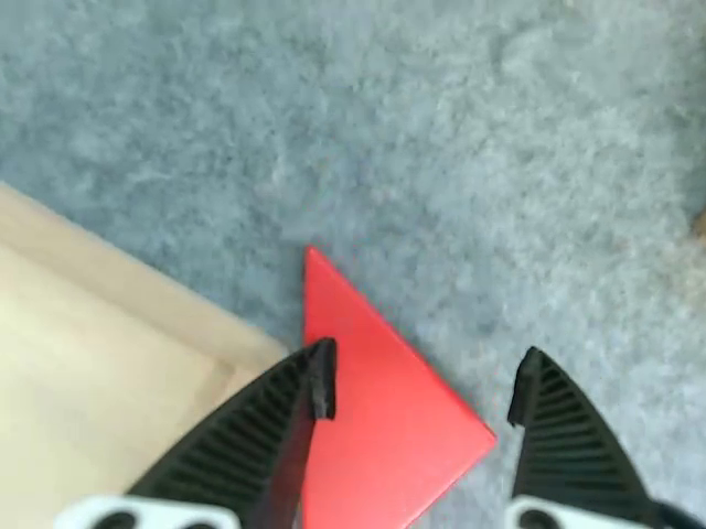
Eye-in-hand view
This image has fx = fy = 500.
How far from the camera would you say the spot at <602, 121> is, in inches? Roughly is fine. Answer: About 5 in
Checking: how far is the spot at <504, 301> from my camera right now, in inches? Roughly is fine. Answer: About 5 in
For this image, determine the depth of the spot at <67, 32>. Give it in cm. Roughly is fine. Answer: About 12 cm
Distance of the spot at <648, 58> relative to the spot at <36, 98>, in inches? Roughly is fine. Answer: About 6 in
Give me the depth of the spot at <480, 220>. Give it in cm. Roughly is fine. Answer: About 13 cm
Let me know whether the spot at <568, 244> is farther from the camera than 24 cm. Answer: Nope
